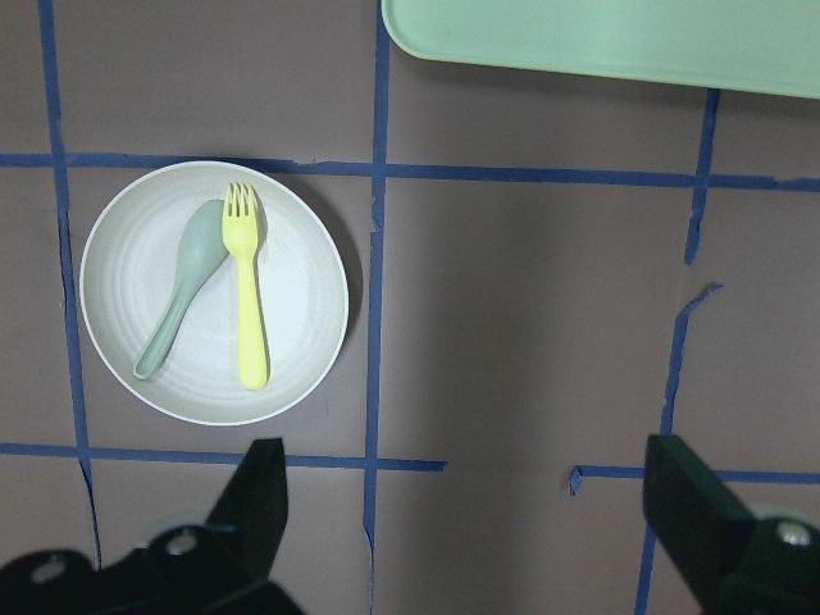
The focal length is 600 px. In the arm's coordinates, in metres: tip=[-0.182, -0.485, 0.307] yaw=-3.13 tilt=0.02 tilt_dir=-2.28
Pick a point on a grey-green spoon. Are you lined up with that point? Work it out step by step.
Grey-green spoon: at (200, 253)
Where the gripper would land: (440, 278)
Offset right in the picture: about -0.177 m
Offset up in the picture: about 0.025 m
Picture right, in the arm's axes = (cos(yaw), sin(yaw)) = (cos(-3.13), sin(-3.13)) = (-1.000, -0.012)
Picture up, in the arm's axes = (-sin(yaw), cos(yaw)) = (0.012, -1.000)
Move = offset right * picture right + offset up * picture up = -0.177 * (-1.000, -0.012) + 0.025 * (0.012, -1.000) = (0.177, -0.023) m
Goal = tip + move = (-0.182, -0.485) + (0.177, -0.023) = (-0.005, -0.508) m
Distance to move = sqrt(0.177^2 + (-0.023)^2) = 0.178 m
Lined up (within 0.02 m)? 0.178 >= 0.02, so no
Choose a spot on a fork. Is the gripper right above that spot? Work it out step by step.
Fork: at (240, 229)
Where the gripper would land: (440, 278)
Offset right in the picture: about -0.146 m
Offset up in the picture: about 0.042 m
Picture right, in the arm's axes = (cos(yaw), sin(yaw)) = (cos(-3.13), sin(-3.13)) = (-1.000, -0.012)
Picture up, in the arm's axes = (-sin(yaw), cos(yaw)) = (0.012, -1.000)
Move = offset right * picture right + offset up * picture up = -0.146 * (-1.000, -0.012) + 0.042 * (0.012, -1.000) = (0.147, -0.040) m
Goal = tip + move = (-0.182, -0.485) + (0.147, -0.040) = (-0.035, -0.525) m
Distance to move = sqrt(0.147^2 + (-0.040)^2) = 0.152 m
Lined up (within 0.02 m)? 0.152 >= 0.02, so no
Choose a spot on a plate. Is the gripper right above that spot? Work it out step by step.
Plate: at (130, 255)
Where the gripper would land: (440, 278)
Offset right in the picture: about -0.235 m
Offset up in the picture: about 0.023 m
Picture right, in the arm's axes = (cos(yaw), sin(yaw)) = (cos(-3.13), sin(-3.13)) = (-1.000, -0.012)
Picture up, in the arm's axes = (-sin(yaw), cos(yaw)) = (0.012, -1.000)
Move = offset right * picture right + offset up * picture up = -0.235 * (-1.000, -0.012) + 0.023 * (0.012, -1.000) = (0.235, -0.020) m
Goal = tip + move = (-0.182, -0.485) + (0.235, -0.020) = (0.053, -0.505) m
Distance to move = sqrt(0.235^2 + (-0.020)^2) = 0.236 m
Lined up (within 0.02 m)? 0.236 >= 0.02, so no
